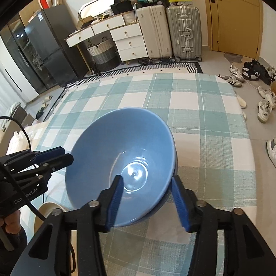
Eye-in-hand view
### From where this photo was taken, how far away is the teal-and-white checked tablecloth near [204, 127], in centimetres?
29.0 centimetres

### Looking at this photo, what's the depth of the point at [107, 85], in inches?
20.6 inches

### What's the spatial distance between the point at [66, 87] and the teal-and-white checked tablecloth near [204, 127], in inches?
96.2 inches

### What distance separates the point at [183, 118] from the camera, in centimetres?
32.2 centimetres

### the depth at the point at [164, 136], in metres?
0.167 metres

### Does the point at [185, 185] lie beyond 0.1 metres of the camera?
yep

